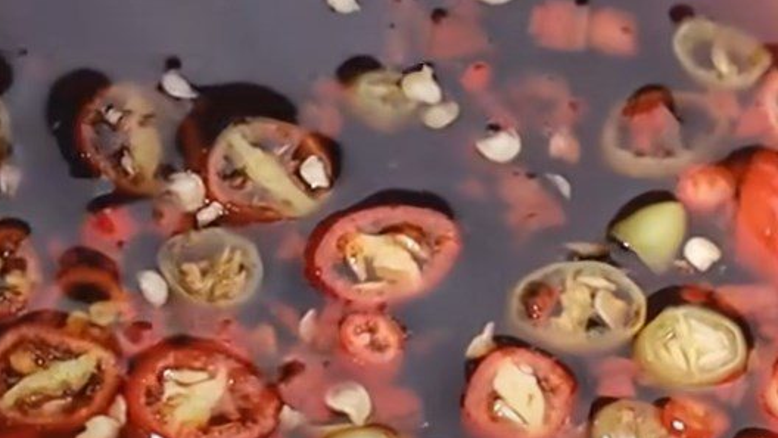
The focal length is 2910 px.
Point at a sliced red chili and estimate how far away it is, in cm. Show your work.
Location: (382, 254)
Endpoints: (307, 264), (461, 241)
Apparent size = √((461 − 307)² + (264 − 241)²) = 156 px
Real size ≈ 1.5 cm
Depth = focal length × real size ÷ apparent size = 2910 × 1.5 ÷ 156 = 28.0 cm
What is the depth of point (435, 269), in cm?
27.9
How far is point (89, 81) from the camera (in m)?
0.29
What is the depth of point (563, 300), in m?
0.28
